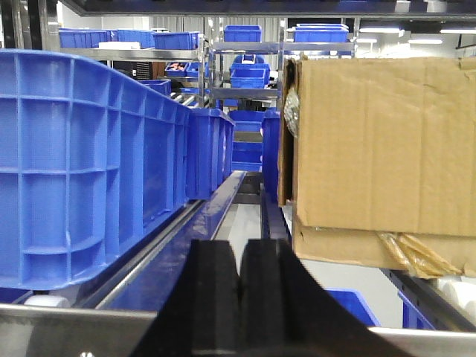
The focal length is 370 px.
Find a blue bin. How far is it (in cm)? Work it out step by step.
Pixel: (93, 143)
Opposite edges: (95, 61), (95, 275)
Apparent size = 275 - 61 = 214 px
Physical size ≈ 15.6 cm
Distance = focal length * physical size / apparent size = 370 * 15.6 / 214 = 27.0 cm
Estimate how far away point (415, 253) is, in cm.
33.2
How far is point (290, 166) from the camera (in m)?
0.37
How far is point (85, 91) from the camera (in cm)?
26.3
